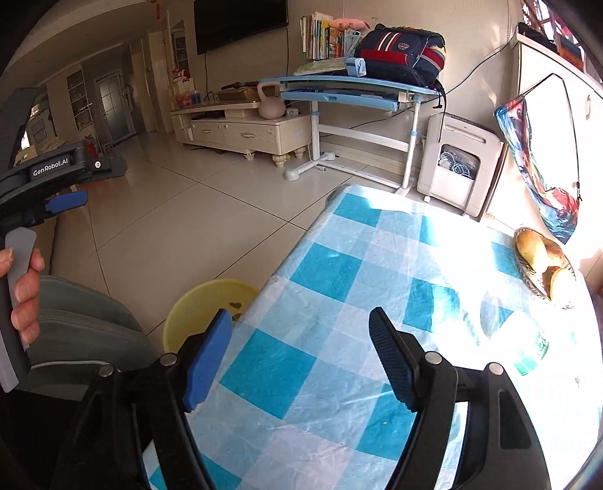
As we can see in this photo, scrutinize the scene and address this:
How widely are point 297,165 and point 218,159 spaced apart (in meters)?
0.667

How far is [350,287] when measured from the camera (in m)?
0.208

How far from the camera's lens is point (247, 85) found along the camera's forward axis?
4.184 ft

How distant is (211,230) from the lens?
973 mm

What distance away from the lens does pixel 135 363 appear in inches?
14.75

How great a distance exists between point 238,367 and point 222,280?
30.5 centimetres

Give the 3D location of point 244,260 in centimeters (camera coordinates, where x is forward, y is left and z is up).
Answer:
(83.2, 20.6, -5.5)

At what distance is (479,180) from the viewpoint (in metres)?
0.795

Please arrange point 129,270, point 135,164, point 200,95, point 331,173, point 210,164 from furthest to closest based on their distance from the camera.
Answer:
point 135,164 > point 200,95 > point 210,164 > point 331,173 > point 129,270

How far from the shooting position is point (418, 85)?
0.611 m

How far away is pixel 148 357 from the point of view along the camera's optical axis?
42.2cm

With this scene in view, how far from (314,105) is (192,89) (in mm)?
1781

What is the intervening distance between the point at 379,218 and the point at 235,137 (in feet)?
4.904

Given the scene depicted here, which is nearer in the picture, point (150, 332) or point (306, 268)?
point (306, 268)

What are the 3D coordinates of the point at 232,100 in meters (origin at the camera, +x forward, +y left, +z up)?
(1.385, 0.490, 1.035)

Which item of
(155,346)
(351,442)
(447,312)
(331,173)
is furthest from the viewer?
(331,173)

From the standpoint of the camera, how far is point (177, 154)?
75.79 inches

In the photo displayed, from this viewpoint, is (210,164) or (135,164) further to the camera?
(135,164)

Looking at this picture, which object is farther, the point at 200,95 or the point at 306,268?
the point at 200,95

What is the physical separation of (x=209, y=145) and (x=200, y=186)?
660 millimetres

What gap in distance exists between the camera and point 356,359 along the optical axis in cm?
15.9

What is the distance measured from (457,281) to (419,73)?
0.794 m

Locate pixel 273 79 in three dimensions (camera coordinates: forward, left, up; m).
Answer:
(0.871, 0.126, 0.762)
